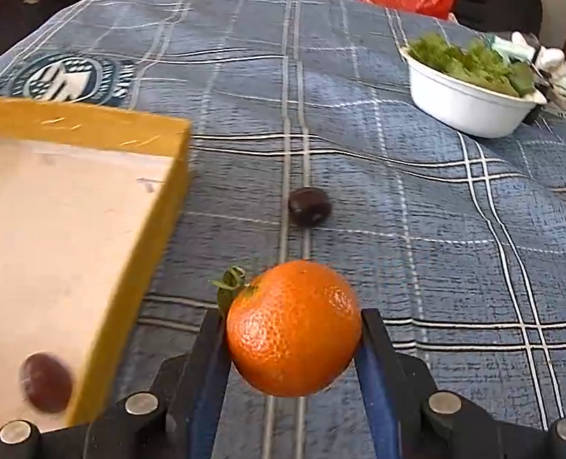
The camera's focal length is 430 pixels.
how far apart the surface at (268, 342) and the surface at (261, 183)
217 millimetres
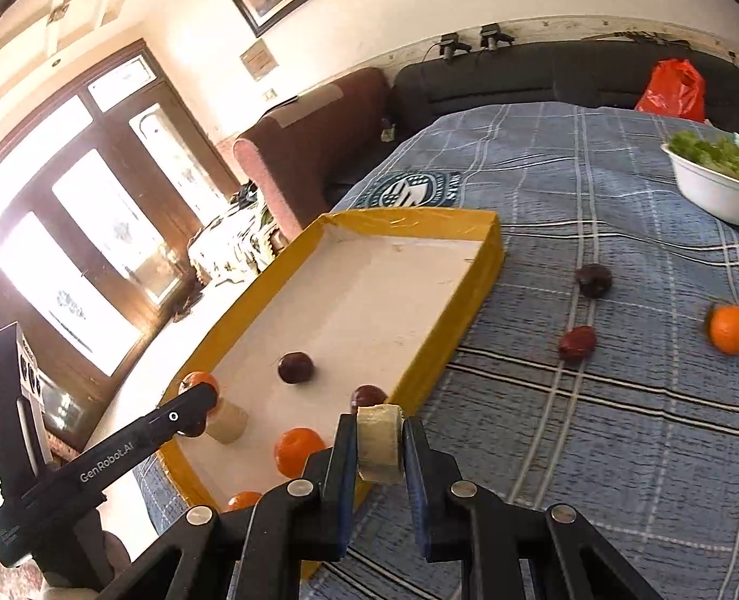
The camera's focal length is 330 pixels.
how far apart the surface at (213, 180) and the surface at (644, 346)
3531 millimetres
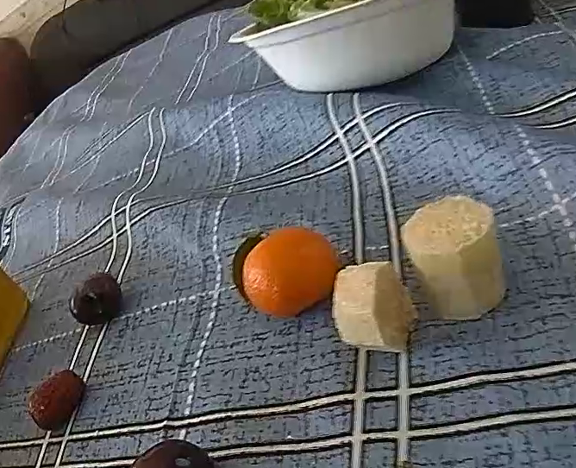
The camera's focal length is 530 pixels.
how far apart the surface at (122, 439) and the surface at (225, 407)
51 millimetres
